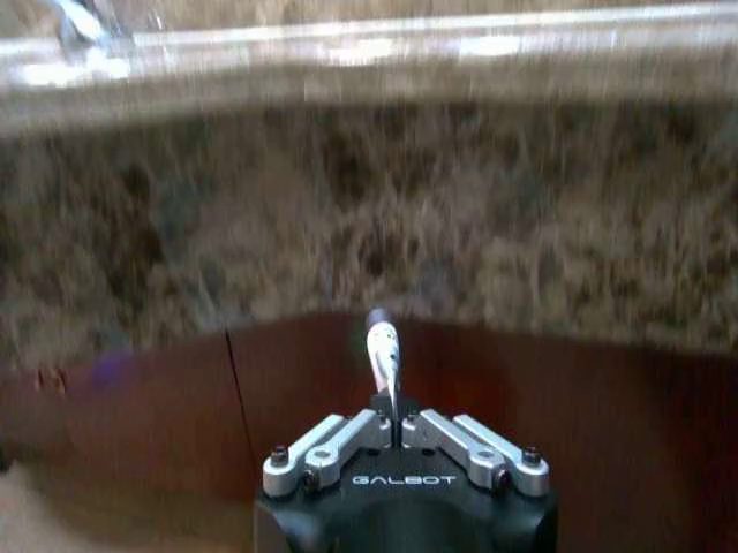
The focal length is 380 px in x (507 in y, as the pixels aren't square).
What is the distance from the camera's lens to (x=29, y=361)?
15.85 inches
